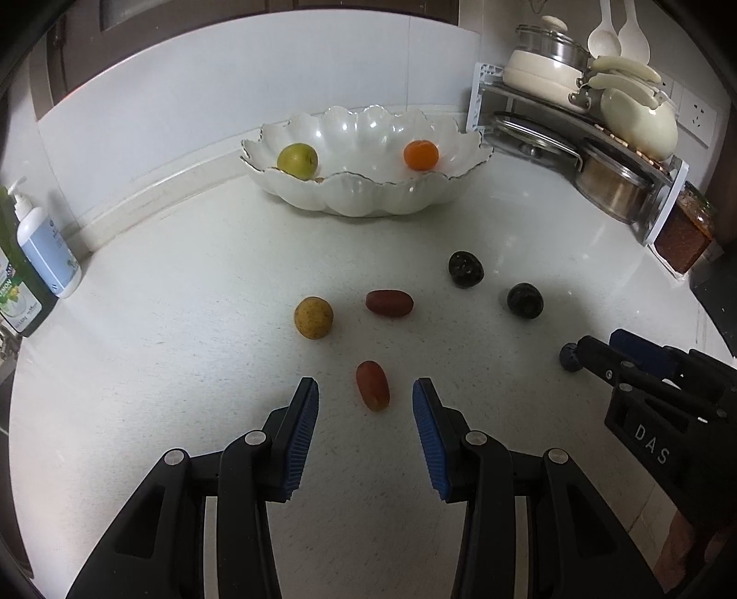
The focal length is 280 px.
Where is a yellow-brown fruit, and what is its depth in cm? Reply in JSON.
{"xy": [312, 317], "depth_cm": 17.5}
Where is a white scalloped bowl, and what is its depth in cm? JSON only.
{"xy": [369, 198], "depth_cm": 21.5}
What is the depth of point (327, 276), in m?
0.224
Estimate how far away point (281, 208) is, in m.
0.290
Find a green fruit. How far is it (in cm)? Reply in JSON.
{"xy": [298, 160], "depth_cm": 27.9}
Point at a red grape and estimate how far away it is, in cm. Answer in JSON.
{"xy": [371, 384], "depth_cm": 15.5}
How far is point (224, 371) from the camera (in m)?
0.172
